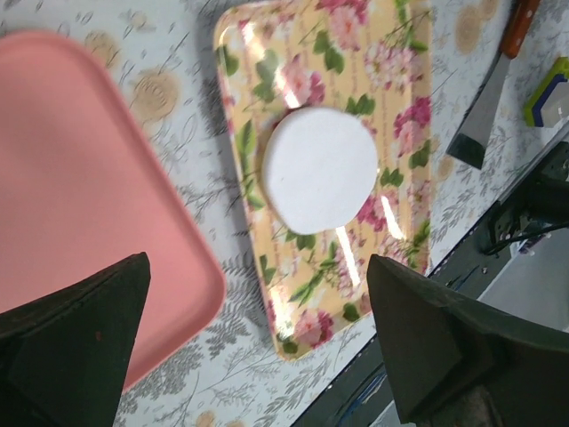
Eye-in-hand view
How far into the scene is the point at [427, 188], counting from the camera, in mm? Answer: about 405 mm
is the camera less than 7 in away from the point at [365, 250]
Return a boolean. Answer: false
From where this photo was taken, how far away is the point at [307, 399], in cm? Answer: about 40.8 cm
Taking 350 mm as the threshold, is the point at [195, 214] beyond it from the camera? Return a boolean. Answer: false
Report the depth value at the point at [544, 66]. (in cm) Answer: about 51.0 cm
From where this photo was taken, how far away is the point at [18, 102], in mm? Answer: about 192 mm
